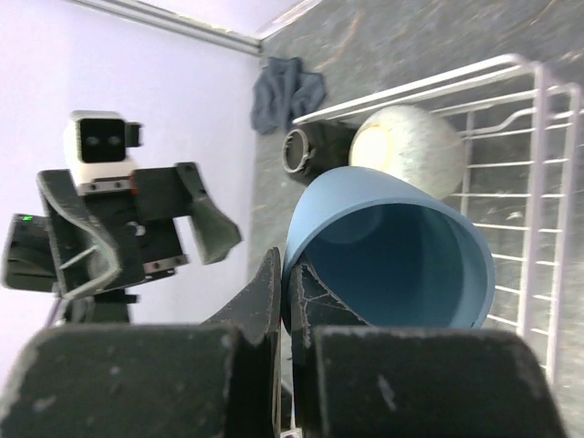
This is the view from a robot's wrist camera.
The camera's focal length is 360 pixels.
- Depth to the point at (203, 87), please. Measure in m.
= 0.841
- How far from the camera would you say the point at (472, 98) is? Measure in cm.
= 37.7
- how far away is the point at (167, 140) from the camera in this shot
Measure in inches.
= 31.9
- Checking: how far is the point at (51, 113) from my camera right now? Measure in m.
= 0.694
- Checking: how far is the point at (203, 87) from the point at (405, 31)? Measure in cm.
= 52.7
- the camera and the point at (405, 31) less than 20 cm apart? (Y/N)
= N
